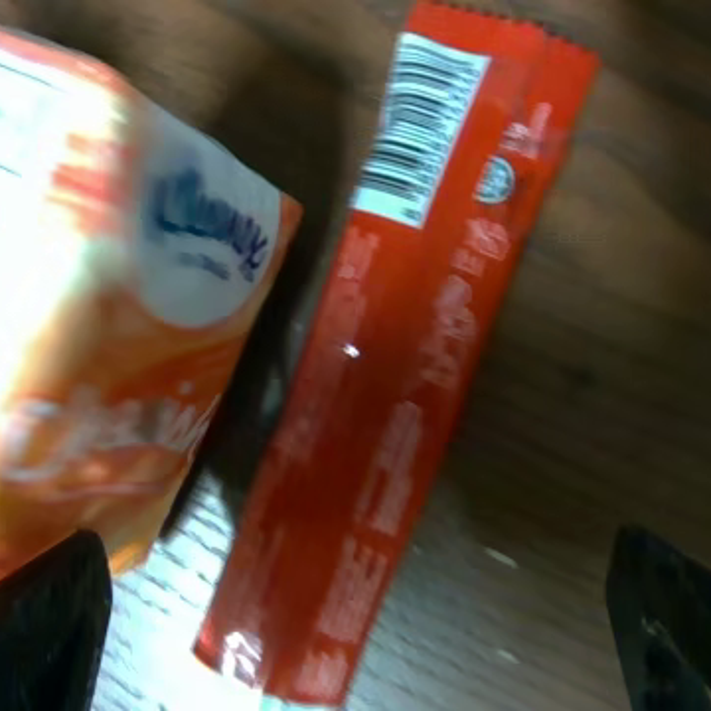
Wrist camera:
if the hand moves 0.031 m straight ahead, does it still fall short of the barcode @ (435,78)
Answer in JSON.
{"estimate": true}
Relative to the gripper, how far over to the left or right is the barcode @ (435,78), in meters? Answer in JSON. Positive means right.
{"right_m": 0.015}
